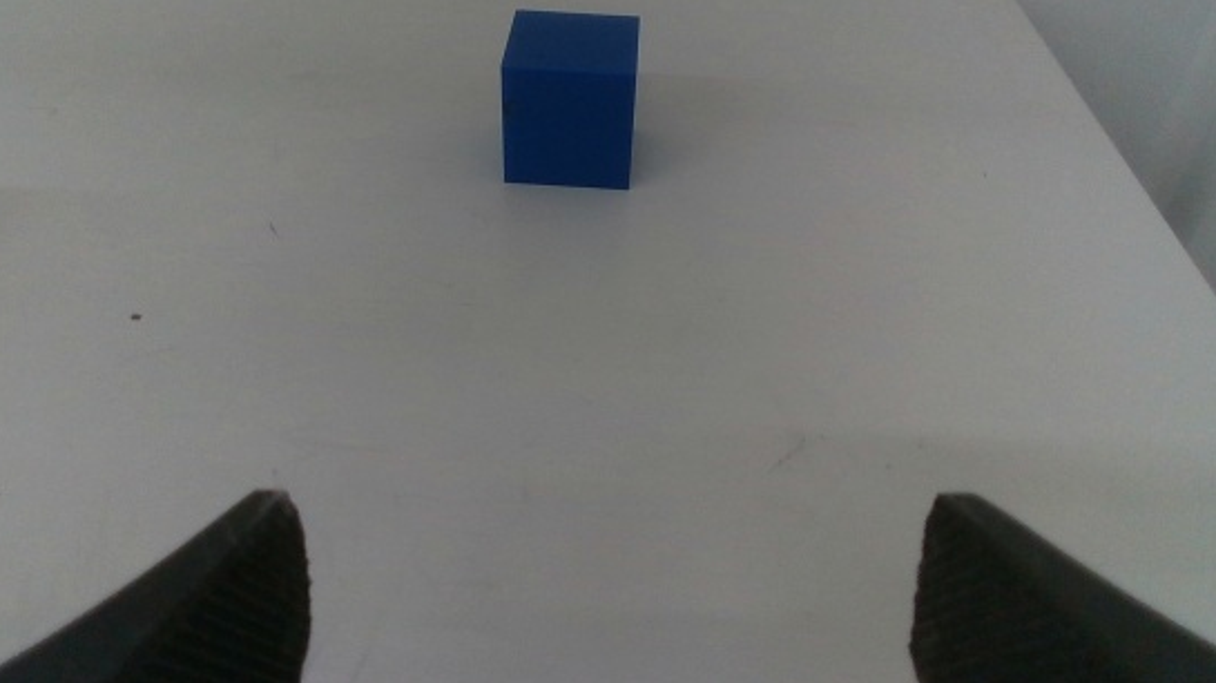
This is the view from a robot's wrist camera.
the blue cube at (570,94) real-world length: 7.2 centimeters.
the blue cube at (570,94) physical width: 5.0 centimeters.
